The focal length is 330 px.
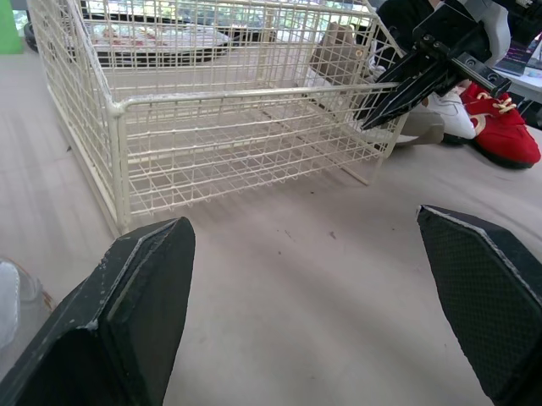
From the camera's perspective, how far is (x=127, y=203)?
20.1 centimetres

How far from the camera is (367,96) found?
274 millimetres

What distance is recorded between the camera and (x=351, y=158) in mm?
349

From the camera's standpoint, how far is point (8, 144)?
0.266 metres

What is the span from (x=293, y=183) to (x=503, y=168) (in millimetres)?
311

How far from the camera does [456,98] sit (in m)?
0.474

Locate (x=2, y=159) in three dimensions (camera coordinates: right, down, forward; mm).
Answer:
(-204, -29, 249)

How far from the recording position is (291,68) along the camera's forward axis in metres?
0.450

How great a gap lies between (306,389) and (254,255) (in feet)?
0.294

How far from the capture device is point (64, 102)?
0.259m

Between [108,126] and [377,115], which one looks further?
[377,115]

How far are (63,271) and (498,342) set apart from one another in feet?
0.655

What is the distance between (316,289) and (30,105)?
0.326 meters

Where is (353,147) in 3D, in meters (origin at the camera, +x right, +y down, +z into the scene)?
(0.079, -0.051, 0.336)

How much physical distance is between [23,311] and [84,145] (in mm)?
158

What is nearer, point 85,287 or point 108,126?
point 85,287

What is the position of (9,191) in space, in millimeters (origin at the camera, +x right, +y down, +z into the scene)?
(-180, -5, 224)

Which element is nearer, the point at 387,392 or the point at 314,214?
the point at 387,392

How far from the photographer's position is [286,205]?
276 millimetres

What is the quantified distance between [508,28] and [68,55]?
1.041 ft

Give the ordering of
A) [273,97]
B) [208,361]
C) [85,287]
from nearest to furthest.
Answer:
[85,287], [208,361], [273,97]

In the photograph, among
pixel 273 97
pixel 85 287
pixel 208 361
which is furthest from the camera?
pixel 273 97

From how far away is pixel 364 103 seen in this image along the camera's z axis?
0.919 feet
